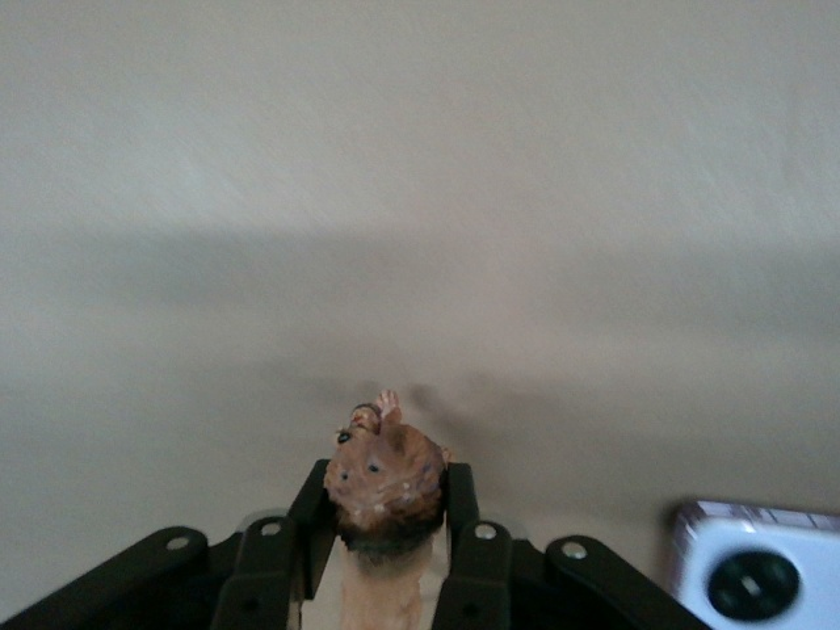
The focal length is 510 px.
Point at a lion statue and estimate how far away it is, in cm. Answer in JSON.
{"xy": [383, 494], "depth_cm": 12.7}
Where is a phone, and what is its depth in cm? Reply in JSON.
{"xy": [755, 571], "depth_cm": 18.3}
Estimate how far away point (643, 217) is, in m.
0.179
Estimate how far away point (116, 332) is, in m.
0.222
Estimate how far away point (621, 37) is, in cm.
17.0
